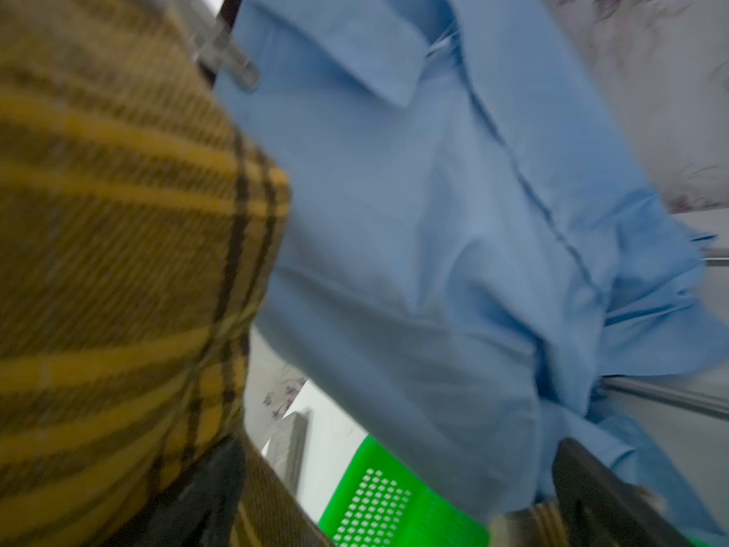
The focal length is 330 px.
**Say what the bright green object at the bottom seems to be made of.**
It seems to be made of plastic.

**camera to the point at (536,471) distance pls
Answer in a sentence.**
I'd say 25 cm.

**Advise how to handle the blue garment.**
Grip a fold of the fabric gently and lift it slowly so it doesn't snag on the metal rods.

**I want the one farther from the camera, the point at (574,210) or the point at (301,395). Answer in a sentence.**
The point at (301,395), it's more distant.

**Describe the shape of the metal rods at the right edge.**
Long, thin and straight

**Can you tell how far the point at (457,124) is from the camera? Answer in a sentence.**
It's 24 cm away.

**Can you tell if the blue shirt near (428,233) is more than 10 cm away from the camera? Answer yes or no.**
yes

